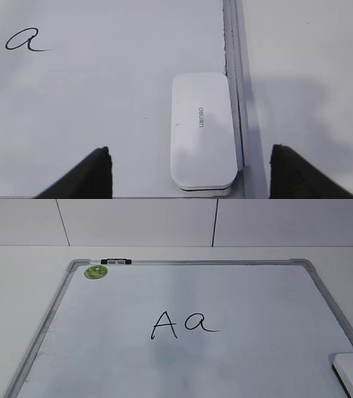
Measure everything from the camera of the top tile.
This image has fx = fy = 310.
The white eraser at (203, 129) — depth (m)?
=> 0.314 meters
how wide is the white eraser at (203, 129), more than 0.025 meters?
=> yes
